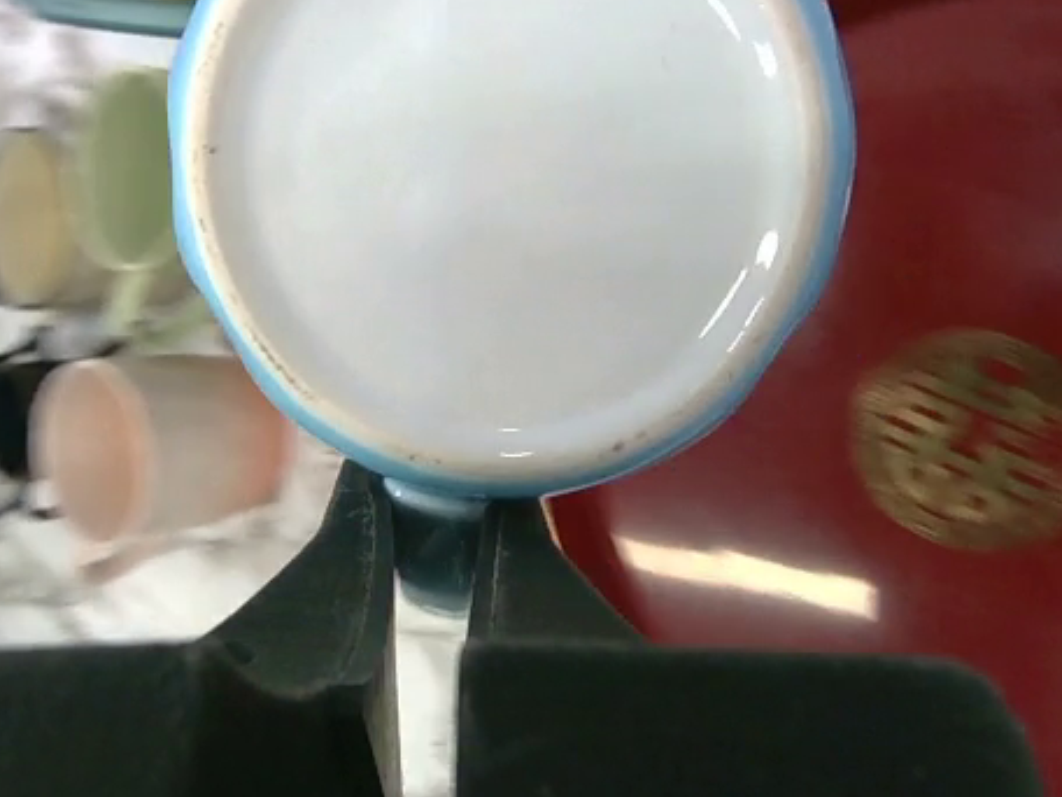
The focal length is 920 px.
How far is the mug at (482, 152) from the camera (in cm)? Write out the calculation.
True size ≈ 7.7 cm
Endpoints: (179, 233), (838, 59)
Size in the image = sqrt((838 - 179)^2 + (233 - 59)^2) = 682 px
Distance from the camera = focal length * true size / size in the image = 920 * 7.7 / 682 = 10.4 cm
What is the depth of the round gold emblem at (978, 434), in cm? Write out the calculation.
True size ≈ 6.9 cm
Endpoints: (978, 332), (978, 548)
Size in the image = 548 - 332 = 216 px
Distance from the camera = focal length * true size / size in the image = 920 * 6.9 / 216 = 29.4 cm
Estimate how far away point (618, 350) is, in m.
0.106
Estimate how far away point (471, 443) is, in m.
0.109
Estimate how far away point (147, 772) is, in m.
0.032
